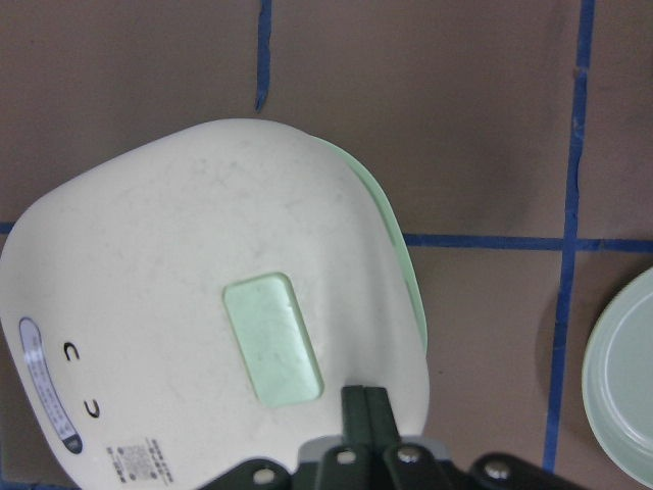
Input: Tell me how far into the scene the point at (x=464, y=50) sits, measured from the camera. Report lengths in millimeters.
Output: Maybe 364 millimeters.
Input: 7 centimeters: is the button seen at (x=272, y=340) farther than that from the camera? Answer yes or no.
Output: Yes.
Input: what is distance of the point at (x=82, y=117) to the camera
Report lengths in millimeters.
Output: Around 389 millimeters.
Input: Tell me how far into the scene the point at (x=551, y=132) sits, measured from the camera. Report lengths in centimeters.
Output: Looks like 36.7 centimeters.
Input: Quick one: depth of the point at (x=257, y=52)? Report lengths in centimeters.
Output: The camera is 37.5 centimeters from the point at (x=257, y=52).
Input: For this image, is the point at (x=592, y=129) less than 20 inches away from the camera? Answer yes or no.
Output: Yes.
